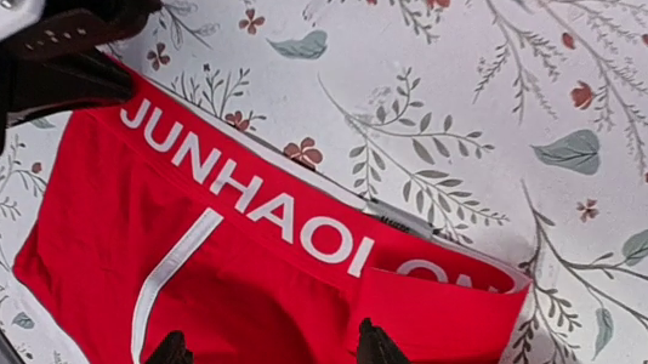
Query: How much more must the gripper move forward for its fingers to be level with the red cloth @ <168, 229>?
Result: Approx. 103 mm
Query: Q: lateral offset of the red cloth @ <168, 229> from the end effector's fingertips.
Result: 53 mm left
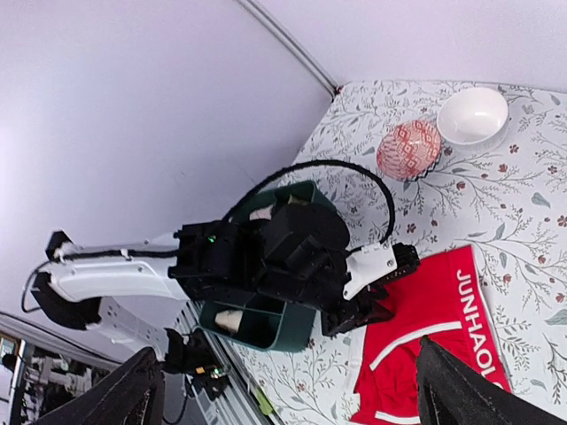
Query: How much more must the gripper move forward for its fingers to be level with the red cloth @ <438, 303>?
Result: Approx. 207 mm
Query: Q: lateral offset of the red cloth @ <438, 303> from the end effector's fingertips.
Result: 204 mm right
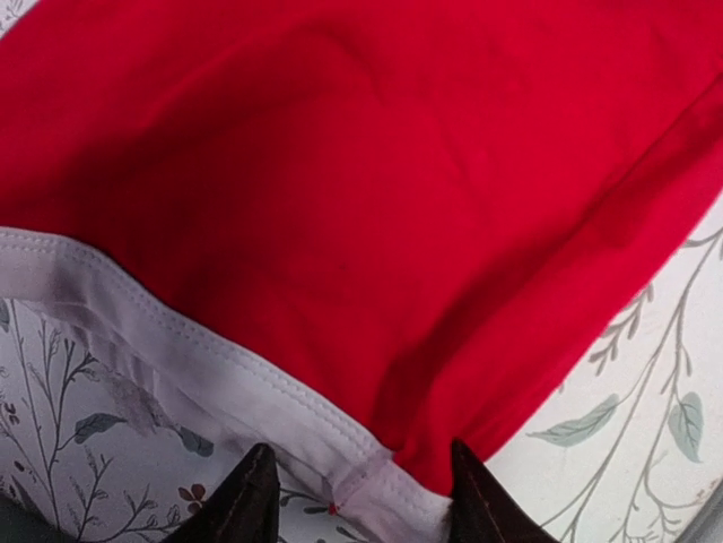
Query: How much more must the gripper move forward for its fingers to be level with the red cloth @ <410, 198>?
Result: Approx. 22 mm
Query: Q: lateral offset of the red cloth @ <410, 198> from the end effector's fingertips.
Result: 11 mm right
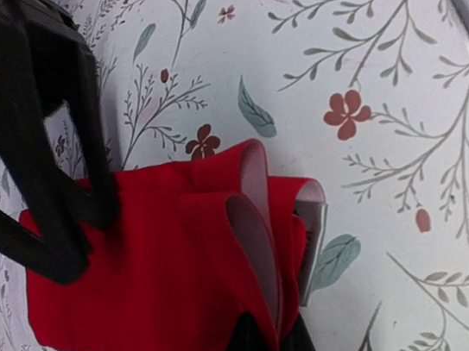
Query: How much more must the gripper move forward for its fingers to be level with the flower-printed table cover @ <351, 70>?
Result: Approx. 54 mm
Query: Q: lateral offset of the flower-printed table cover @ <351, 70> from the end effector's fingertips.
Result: 32 mm right
